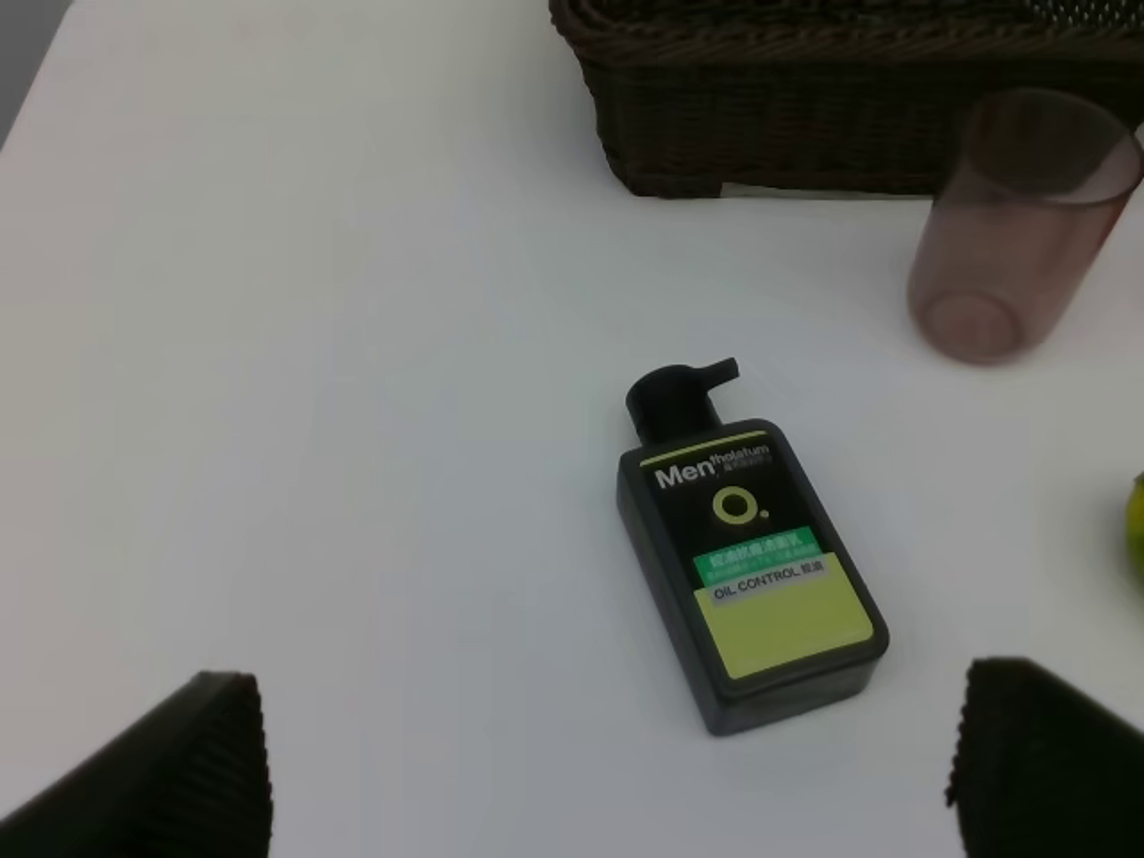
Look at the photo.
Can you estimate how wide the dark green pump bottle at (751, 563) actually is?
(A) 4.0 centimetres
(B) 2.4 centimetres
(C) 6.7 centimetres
(C) 6.7 centimetres
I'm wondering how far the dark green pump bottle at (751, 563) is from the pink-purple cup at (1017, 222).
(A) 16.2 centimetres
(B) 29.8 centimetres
(A) 16.2 centimetres
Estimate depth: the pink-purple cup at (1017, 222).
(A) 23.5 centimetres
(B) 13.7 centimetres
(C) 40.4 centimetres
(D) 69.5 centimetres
(C) 40.4 centimetres
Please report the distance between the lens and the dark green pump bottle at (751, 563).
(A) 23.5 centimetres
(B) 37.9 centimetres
(B) 37.9 centimetres
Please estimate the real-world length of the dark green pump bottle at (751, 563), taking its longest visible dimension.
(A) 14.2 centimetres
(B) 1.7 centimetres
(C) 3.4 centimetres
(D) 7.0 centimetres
(A) 14.2 centimetres
